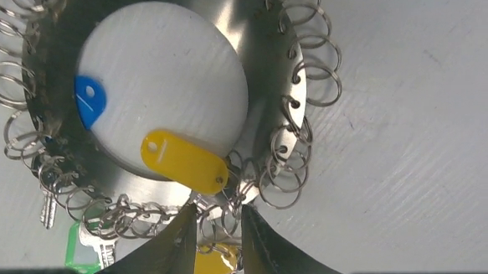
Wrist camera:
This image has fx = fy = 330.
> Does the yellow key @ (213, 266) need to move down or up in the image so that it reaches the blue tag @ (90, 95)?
Up.
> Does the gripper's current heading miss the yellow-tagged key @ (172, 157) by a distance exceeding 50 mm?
No.
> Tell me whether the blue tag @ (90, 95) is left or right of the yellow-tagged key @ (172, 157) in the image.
Left.
